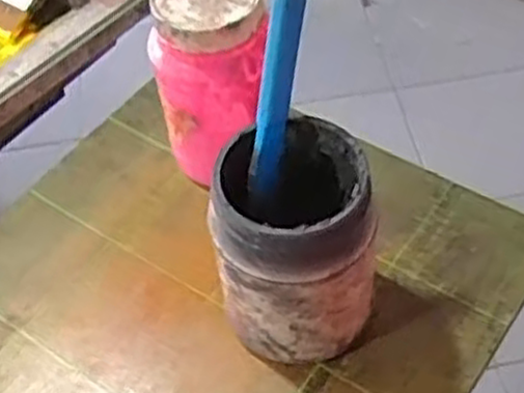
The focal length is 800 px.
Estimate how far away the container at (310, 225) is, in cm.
53.8
